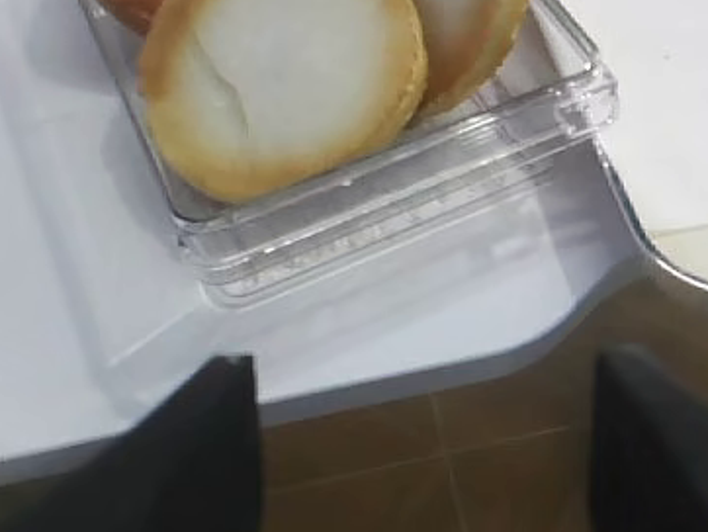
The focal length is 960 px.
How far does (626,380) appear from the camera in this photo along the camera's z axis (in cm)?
10.7

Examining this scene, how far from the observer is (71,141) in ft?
1.127

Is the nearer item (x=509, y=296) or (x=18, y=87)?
(x=509, y=296)

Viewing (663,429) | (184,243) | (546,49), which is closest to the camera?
(663,429)

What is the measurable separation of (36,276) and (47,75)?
0.280ft

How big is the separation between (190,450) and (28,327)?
0.758ft

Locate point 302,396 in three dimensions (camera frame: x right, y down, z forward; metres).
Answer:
(-0.015, 0.039, 0.291)

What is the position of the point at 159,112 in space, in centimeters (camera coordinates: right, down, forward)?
(-6.0, -4.7, 29.8)

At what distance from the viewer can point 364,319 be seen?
30.2 cm

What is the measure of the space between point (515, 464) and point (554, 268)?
0.831 m

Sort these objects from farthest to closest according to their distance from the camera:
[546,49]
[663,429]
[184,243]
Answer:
[546,49] > [184,243] > [663,429]

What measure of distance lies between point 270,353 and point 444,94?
9.6 centimetres

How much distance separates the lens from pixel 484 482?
109.1cm

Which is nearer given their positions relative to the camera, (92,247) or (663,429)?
(663,429)

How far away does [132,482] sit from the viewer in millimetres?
87

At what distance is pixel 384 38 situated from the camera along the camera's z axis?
0.280 metres

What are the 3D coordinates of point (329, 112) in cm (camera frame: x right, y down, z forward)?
(-0.7, -4.6, 28.7)

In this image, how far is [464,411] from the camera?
3.679ft

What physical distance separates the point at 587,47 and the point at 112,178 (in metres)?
0.165

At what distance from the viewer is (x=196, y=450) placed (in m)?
0.093

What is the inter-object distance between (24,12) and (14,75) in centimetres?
3.2

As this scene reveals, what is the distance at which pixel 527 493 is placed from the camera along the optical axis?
1.087 metres

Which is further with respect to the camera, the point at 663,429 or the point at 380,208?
the point at 380,208
